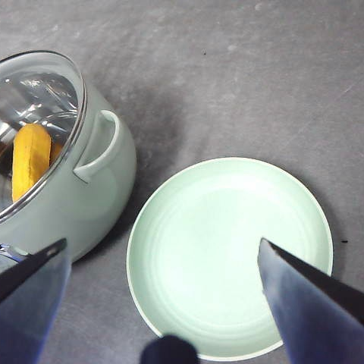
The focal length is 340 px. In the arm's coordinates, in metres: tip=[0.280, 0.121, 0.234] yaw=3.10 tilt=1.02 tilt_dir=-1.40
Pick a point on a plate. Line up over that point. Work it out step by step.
Plate: pixel (218, 251)
Going straight down, the gripper lands at: (241, 344)
Offset right in the picture ≈ -0.013 m
Offset up in the picture ≈ 0.089 m
Picture right, in the arm's axes = (cos(yaw), sin(yaw)) = (cos(3.10), sin(3.10)) = (-0.999, 0.042)
Picture up, in the arm's axes = (-sin(yaw), cos(yaw)) = (-0.042, -0.999)
Move = offset right · picture right + offset up · picture up = -0.013 · (-0.999, 0.042) + 0.089 · (-0.042, -0.999) = (0.009, -0.089) m
Goal = tip + move = (0.280, 0.121) + (0.009, -0.089) = (0.289, 0.032) m
Length of the move = √(0.009² + (-0.089)²) = 0.089 m
Lined up before moving (within 0.02 m)? 0.089 ≥ 0.02, so no
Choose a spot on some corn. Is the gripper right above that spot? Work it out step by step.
Corn: pixel (31, 161)
Going straight down, the gripper lands at: (241, 344)
Offset right in the picture ≈ -0.210 m
Offset up in the picture ≈ 0.194 m
Picture right, in the arm's axes = (cos(yaw), sin(yaw)) = (cos(3.10), sin(3.10)) = (-0.999, 0.042)
Picture up, in the arm's axes = (-sin(yaw), cos(yaw)) = (-0.042, -0.999)
Move = offset right · picture right + offset up · picture up = -0.210 · (-0.999, 0.042) + 0.194 · (-0.042, -0.999) = (0.202, -0.203) m
Goal = tip + move = (0.280, 0.121) + (0.202, -0.203) = (0.482, -0.082) m
Length of the move = √(0.202² + (-0.203)²) = 0.286 m
Lined up (within 0.02 m)? 0.286 ≥ 0.02, so no
